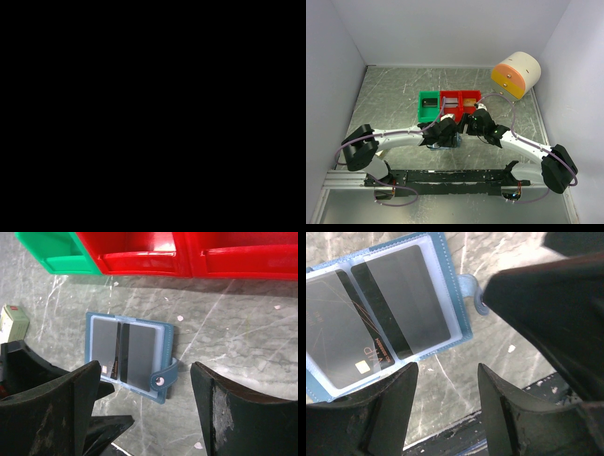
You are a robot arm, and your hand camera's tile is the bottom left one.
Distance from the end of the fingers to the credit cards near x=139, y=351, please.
3.8 inches
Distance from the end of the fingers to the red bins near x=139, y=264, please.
4.4 inches
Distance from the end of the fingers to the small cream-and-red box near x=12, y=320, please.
14.8 inches
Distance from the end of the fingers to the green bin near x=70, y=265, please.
7.8 inches
